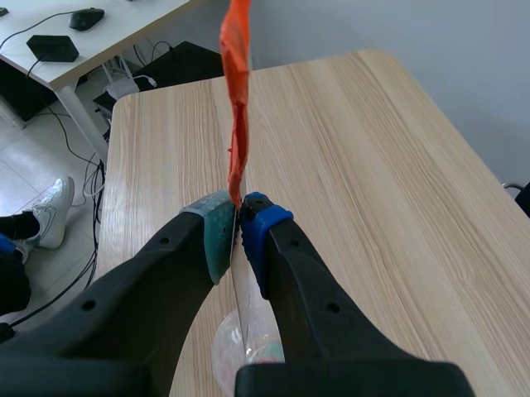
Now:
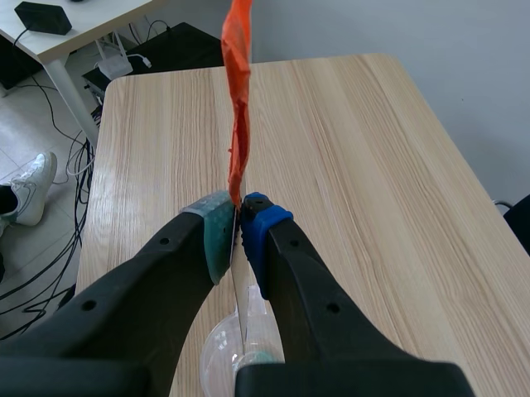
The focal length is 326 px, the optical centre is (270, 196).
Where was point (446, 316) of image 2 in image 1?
[459, 298]
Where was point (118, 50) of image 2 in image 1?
[125, 74]
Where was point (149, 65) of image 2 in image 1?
[154, 84]
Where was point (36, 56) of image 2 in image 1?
[48, 84]
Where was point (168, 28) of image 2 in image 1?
[171, 48]
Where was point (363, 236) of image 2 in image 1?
[369, 226]
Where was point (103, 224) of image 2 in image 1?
[116, 233]
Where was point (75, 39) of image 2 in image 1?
[83, 64]
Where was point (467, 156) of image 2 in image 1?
[475, 144]
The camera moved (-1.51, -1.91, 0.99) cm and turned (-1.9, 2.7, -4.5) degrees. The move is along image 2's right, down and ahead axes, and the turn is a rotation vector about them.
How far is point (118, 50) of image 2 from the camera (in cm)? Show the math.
In image 1: (125, 74)
Lens distortion: small
Corrected for the turn = (125, 74) rotated by (1.9, -2.7, 4.5) degrees = (115, 47)
Parallax in x = 115 − 118 = -3 px, too small to triangulate
Estimated depth ≈ 118.7 cm
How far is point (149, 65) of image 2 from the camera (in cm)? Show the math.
In image 1: (154, 84)
Lens distortion: small
Corrected for the turn = (154, 84) rotated by (1.9, -2.7, 4.5) degrees = (145, 60)
Parallax in y = 60 − 65 = -5 px, too small to triangulate
Estimated depth ≈ 116.5 cm
